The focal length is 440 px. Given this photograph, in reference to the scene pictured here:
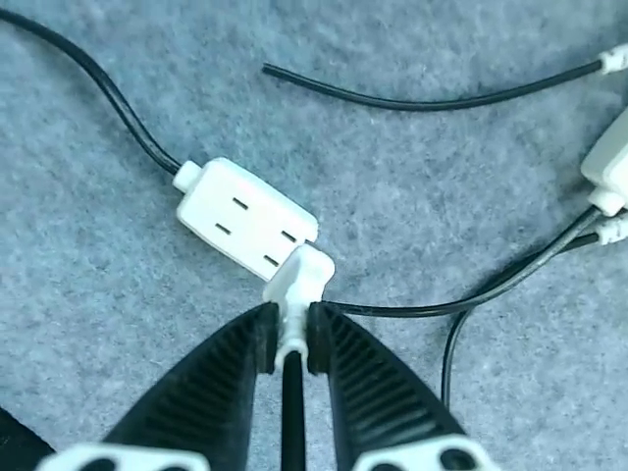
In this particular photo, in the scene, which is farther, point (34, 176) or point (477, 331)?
point (477, 331)

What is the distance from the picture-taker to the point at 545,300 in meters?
0.20

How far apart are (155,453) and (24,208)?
0.15 m

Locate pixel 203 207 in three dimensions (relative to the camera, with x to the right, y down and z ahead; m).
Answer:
(-0.045, -0.010, 0.162)

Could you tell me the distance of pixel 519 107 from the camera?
17.4 centimetres

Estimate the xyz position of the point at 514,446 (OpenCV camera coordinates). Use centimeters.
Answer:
(9.4, 10.4, 21.9)

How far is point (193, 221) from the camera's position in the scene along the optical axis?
0.16m

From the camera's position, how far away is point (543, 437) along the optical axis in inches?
8.60

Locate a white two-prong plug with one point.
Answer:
(302, 276)

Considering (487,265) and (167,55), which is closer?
(167,55)

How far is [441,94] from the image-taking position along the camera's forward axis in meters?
0.17

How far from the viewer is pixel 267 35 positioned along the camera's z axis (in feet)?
0.54

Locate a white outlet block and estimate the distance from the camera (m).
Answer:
[246,219], 0.163 m

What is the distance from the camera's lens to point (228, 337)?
0.11 meters

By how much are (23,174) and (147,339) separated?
0.08 m

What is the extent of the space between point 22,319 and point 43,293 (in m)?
0.02

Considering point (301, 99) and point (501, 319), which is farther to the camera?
point (501, 319)

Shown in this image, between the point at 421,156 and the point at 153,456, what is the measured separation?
14.2 centimetres

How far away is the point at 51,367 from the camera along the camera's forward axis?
0.20 meters
